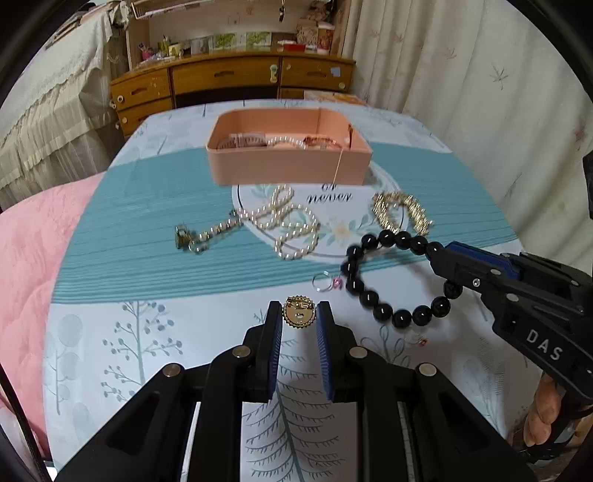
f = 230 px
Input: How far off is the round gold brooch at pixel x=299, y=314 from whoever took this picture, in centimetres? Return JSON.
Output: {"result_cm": 12.4}
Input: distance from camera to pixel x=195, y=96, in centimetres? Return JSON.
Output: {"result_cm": 79.9}
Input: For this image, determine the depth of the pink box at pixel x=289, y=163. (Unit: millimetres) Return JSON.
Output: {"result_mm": 224}
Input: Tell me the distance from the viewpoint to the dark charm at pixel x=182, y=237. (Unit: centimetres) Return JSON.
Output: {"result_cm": 18.0}
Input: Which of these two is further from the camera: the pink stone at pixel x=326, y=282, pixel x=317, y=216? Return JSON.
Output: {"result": "pixel x=317, y=216"}
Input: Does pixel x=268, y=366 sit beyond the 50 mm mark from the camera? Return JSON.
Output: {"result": true}
